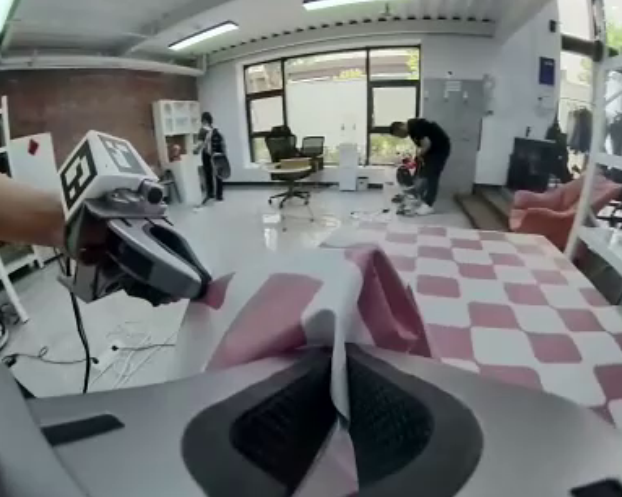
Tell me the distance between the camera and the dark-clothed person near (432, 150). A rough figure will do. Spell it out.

Two hundred fifty-nine centimetres

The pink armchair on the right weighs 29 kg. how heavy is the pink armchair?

29 kg

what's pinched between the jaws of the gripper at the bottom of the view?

the checkered cloth

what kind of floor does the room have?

shiny, pale floor

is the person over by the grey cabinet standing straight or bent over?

They're bent over, leaning forward.

